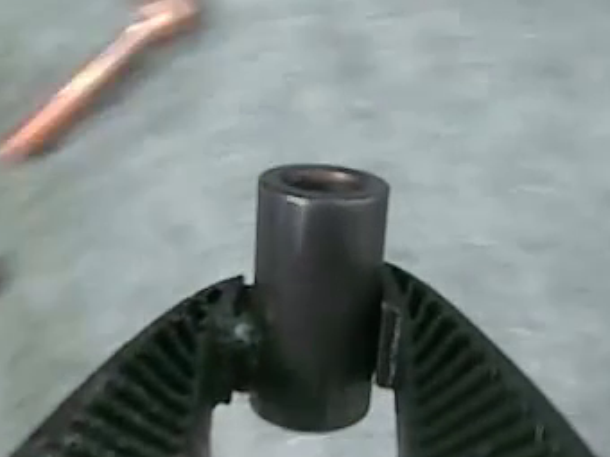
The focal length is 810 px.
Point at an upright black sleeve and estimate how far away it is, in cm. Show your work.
Position in the image: (320, 237)
Endpoints: (251, 295), (380, 302)
Apparent size = √((380 − 251)² + (302 − 295)²) = 129 px
Real size ≈ 1.9 cm
Depth = focal length × real size ÷ apparent size = 810 × 1.9 ÷ 129 = 11.9 cm
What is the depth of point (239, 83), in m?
0.260
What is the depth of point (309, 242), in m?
0.114
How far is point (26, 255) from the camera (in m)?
0.271
